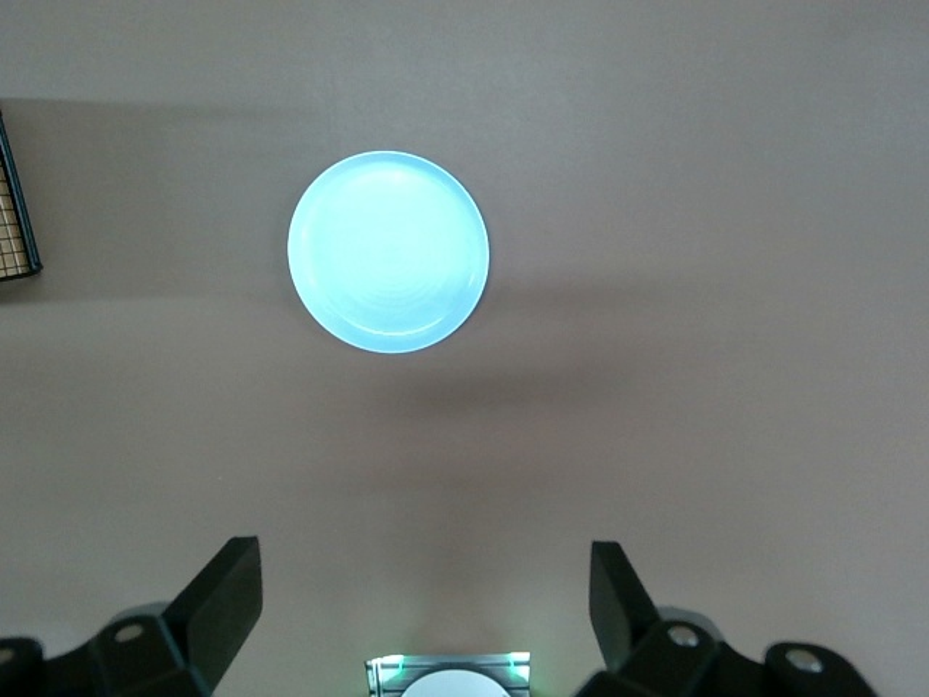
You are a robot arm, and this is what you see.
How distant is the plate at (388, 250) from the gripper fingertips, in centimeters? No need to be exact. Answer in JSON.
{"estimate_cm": 41}
